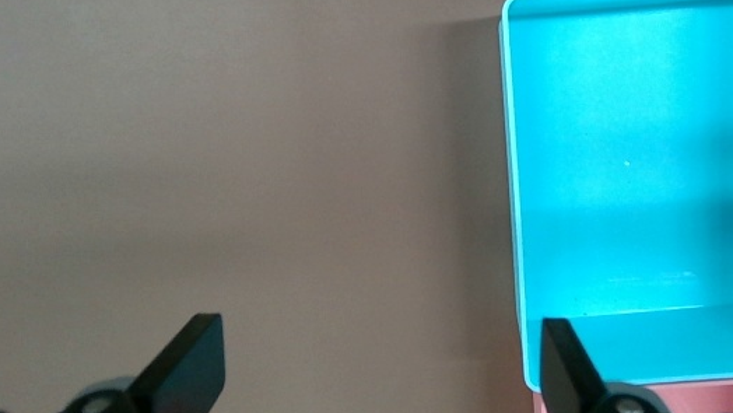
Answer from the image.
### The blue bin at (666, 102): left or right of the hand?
Right.

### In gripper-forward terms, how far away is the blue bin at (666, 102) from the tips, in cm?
34.7 centimeters.

